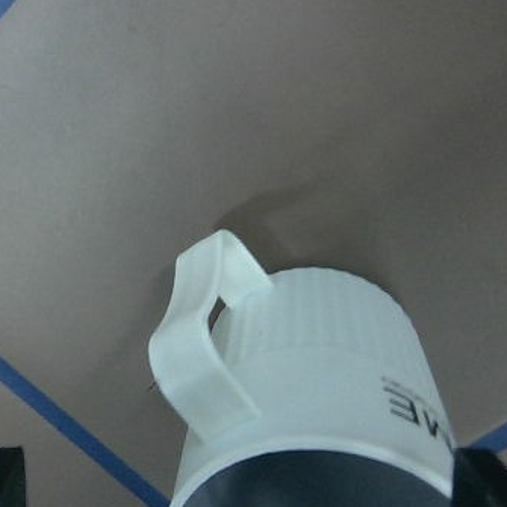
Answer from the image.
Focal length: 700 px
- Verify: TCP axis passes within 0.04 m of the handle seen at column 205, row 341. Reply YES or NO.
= YES
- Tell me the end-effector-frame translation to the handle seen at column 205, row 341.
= 0.006 m to the left; 0.025 m up; 0.014 m forward
